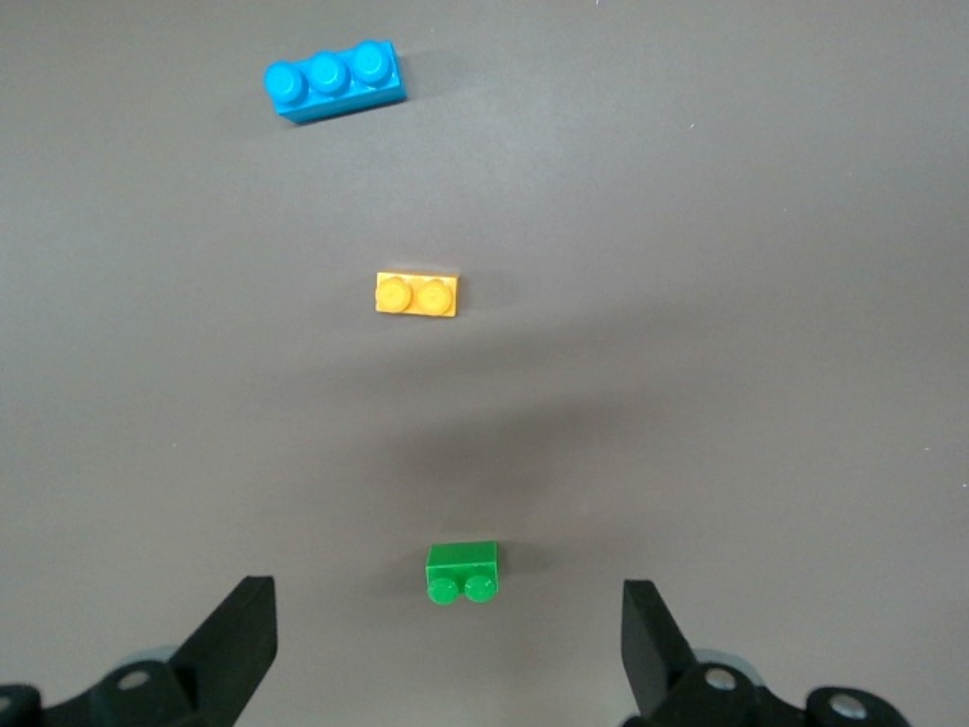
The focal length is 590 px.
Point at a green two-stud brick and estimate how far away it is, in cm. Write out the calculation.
Location: (459, 568)
Edges: (427, 575), (497, 571)
Span in the image = sqrt((497 - 427)^2 + (575 - 571)^2) = 70 px
Real span: about 6.1 cm
Depth = focal length * real span / span in the image = 590 * 6.1 / 70 = 51.4 cm
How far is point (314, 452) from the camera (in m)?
0.529
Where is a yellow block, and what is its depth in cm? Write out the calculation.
Location: (412, 294)
Edges: (376, 291), (456, 297)
Span in the image = sqrt((456 - 376)^2 + (297 - 291)^2) = 80 px
Real span: about 6.2 cm
Depth = focal length * real span / span in the image = 590 * 6.2 / 80 = 45.7 cm
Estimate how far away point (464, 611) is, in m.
0.570
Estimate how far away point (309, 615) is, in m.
0.571
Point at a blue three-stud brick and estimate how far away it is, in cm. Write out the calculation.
Location: (327, 84)
Edges: (272, 97), (399, 67)
Span in the image = sqrt((399 - 272)^2 + (97 - 67)^2) = 130 px
Real span: about 9.2 cm
Depth = focal length * real span / span in the image = 590 * 9.2 / 130 = 41.8 cm
